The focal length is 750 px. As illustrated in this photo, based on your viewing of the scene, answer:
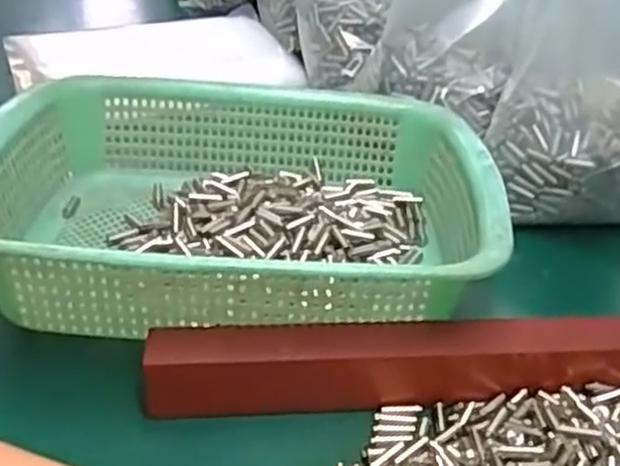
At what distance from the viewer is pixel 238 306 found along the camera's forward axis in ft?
1.27

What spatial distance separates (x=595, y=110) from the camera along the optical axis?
512mm

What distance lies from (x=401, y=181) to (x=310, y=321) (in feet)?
0.65

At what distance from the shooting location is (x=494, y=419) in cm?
37.3

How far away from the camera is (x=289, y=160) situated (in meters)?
0.56

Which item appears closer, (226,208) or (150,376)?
(150,376)

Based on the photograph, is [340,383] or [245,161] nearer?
[340,383]

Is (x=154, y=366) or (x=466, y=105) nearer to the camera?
(x=154, y=366)

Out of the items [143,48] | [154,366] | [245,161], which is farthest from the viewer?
[143,48]

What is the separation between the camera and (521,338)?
1.267 feet

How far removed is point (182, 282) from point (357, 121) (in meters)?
0.22

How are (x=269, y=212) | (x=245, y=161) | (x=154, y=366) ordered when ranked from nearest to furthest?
(x=154, y=366) < (x=269, y=212) < (x=245, y=161)

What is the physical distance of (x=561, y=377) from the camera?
15.67 inches

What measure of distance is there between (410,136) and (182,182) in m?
0.17

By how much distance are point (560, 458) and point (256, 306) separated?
16.2cm

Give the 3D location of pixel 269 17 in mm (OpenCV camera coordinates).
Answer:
(-44, -232, 804)

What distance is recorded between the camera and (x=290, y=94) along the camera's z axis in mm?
546

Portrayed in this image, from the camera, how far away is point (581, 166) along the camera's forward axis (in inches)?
19.33

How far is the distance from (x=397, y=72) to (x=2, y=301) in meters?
0.33

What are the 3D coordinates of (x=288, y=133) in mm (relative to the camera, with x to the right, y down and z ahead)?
(-16, -73, 552)

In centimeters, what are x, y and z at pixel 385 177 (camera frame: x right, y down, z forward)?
(5.7, -4.1, 55.8)

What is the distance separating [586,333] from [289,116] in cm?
26.4

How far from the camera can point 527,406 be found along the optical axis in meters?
0.37
